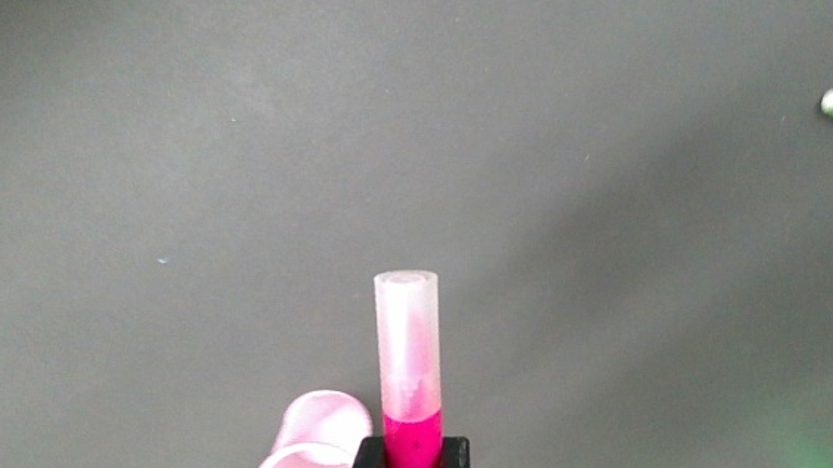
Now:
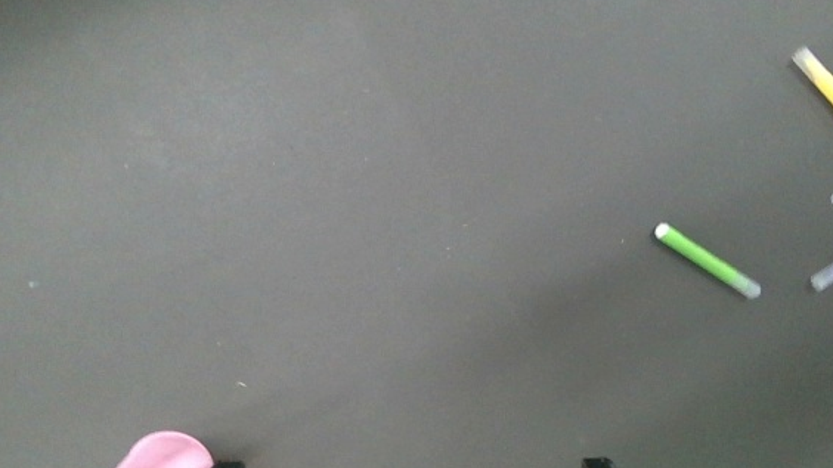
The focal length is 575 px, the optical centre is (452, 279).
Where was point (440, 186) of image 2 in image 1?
[572, 88]
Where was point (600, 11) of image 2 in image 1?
out of view
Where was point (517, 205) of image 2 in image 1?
[660, 97]
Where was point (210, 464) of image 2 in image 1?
[365, 417]
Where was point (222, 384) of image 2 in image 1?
[365, 336]
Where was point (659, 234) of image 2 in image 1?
[827, 104]
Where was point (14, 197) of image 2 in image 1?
[127, 171]
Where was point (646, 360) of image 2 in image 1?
[815, 252]
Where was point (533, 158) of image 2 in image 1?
[675, 38]
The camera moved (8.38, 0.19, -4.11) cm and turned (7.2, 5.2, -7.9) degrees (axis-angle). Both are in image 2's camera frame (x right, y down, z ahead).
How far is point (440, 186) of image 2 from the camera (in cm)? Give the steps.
In image 1: (572, 88)
Lens distortion: small
Corrected for the turn = (572, 88) rotated by (-7.2, -5.2, 7.9) degrees = (535, 181)
Parallax in x = 535 - 440 = 95 px
Pixels from centre = 535 - 452 = 83 px
Depth = (focal length × move right - pixels from centre × move ahead) / parallax = (575 × 8.38 - 83 × (-4.11)) / 95 = (4818.5 - (-341.13)) / 95 = 5159.63 / 95 = 54.3 cm
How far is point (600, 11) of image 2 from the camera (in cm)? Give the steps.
In image 1: out of view, so can't triangulate
Depth by eye ≈ 52.8 cm
